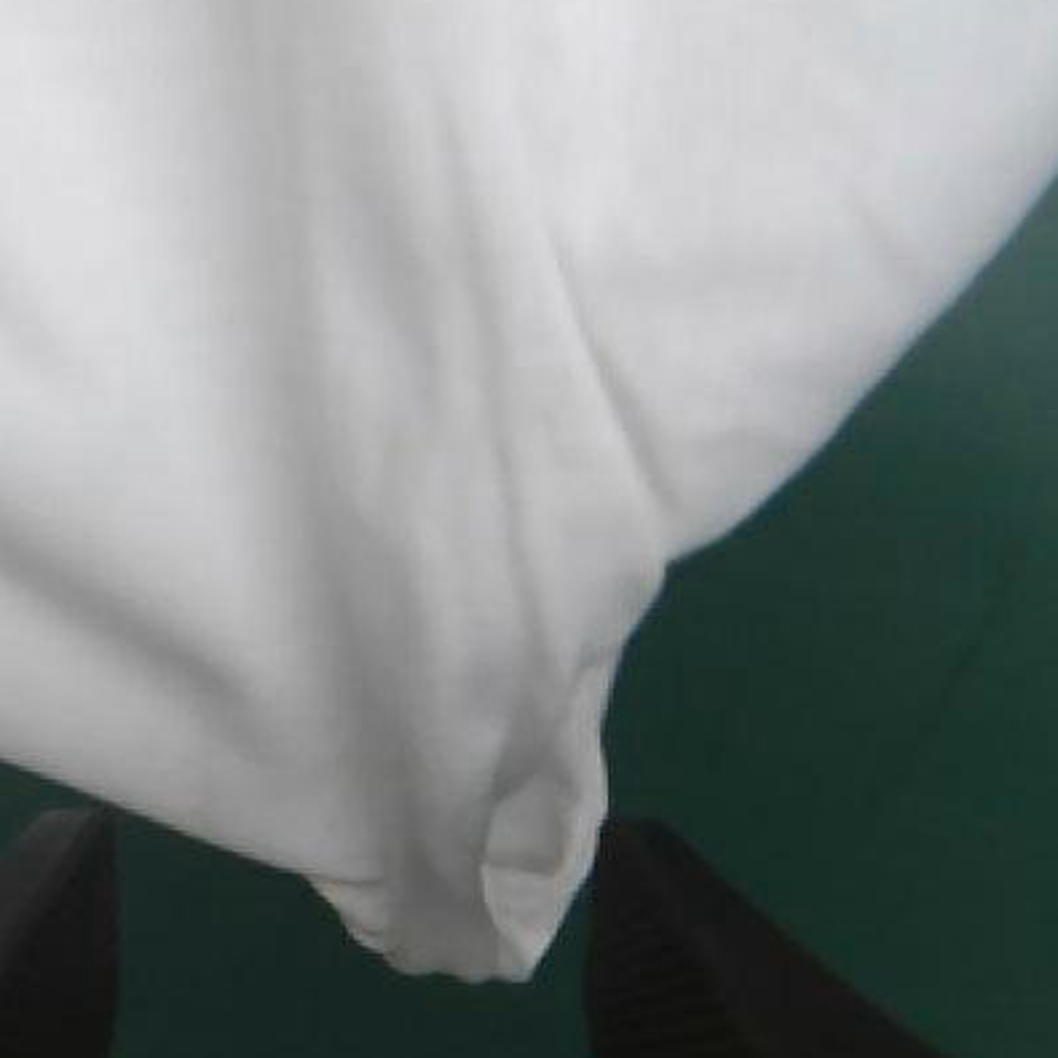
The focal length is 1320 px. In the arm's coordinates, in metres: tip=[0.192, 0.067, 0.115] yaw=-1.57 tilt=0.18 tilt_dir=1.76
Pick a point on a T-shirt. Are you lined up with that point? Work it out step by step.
T-shirt: at (199, 403)
Where the gripper would land: (396, 749)
Gap right in the image ≈ -0.023 m
Gap up in the image ≈ 0.037 m
Image right, in the arm's axes = (cos(yaw), sin(yaw)) = (cos(-1.57), sin(-1.57)) = (0.001, -1.000)
Image up, in the arm's axes = (-sin(yaw), cos(yaw)) = (1.000, 0.001)
Move = gap right × image right + gap up × image up = -0.023 × (0.001, -1.000) + 0.037 × (1.000, 0.001) = (0.037, 0.023) m
Goal = tip + move = (0.192, 0.067) + (0.037, 0.023) = (0.229, 0.090) m
Distance to move = √(0.037² + 0.023²) = 0.044 m
Lined up (within 0.02 m)? 0.044 ≥ 0.02, so no
